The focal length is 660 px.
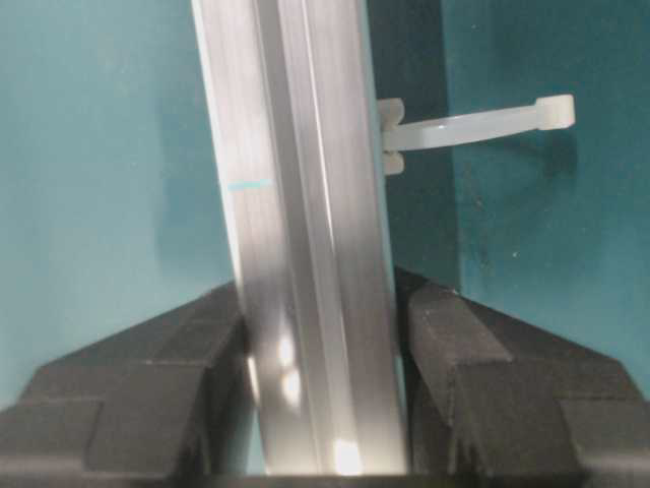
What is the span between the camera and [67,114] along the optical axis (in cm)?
16.7

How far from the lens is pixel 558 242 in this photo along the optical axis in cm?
16.6

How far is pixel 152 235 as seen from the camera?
6.88 inches

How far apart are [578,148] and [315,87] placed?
0.254 ft

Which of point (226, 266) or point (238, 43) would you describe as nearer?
point (238, 43)

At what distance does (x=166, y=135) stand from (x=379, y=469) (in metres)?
0.096

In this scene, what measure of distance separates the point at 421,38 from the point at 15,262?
121mm

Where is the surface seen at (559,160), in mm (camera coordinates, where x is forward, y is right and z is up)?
(160, 58, 23)

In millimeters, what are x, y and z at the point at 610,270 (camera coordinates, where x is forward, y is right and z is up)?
(167, 74, -4)

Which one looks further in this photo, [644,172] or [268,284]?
[644,172]

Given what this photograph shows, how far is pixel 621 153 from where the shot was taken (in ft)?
0.520

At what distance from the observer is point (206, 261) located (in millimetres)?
176

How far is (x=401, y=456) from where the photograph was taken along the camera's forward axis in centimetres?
12.4

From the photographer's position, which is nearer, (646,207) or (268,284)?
(268,284)

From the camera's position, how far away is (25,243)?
0.580ft

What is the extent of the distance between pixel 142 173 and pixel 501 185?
3.57 inches

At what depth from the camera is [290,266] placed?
4.65 inches

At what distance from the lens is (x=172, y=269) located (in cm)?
17.7

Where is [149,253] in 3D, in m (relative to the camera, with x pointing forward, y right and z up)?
(0.176, -0.046, 0.000)

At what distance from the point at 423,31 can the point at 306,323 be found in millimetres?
77
